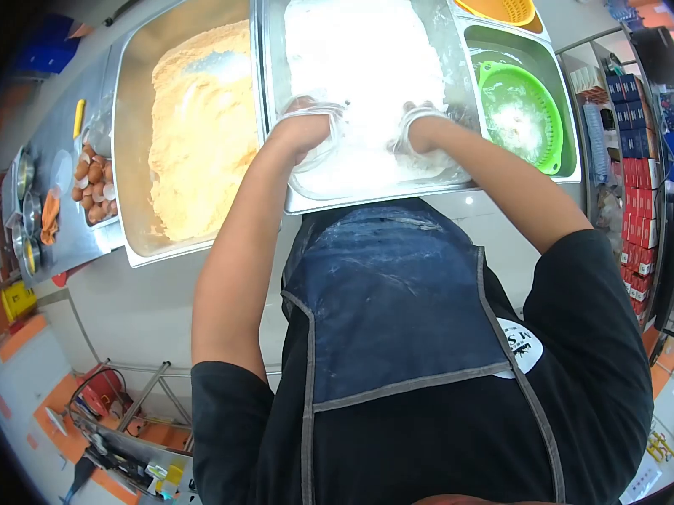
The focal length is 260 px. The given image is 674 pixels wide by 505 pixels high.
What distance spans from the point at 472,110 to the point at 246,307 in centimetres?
42.9

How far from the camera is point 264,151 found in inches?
10.68

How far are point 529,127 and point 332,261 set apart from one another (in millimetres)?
464

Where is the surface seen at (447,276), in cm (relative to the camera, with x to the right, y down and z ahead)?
(13.1, 2.9, 28.7)

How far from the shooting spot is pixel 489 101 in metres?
0.35

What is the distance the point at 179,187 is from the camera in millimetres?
470

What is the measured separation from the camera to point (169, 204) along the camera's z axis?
470 mm

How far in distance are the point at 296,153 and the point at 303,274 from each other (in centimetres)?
16.3

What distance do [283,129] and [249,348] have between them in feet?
0.82

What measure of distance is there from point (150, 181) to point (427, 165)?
1.894 ft

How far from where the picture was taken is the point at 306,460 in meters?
0.15

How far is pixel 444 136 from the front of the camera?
12.47 inches

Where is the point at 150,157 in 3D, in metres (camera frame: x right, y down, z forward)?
(-0.412, -0.205, 0.427)

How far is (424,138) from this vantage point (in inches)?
13.70

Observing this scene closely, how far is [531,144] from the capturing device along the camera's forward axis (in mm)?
369

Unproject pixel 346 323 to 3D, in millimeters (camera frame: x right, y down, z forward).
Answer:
(10, 73, 260)

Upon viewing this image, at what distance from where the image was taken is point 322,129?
282 millimetres
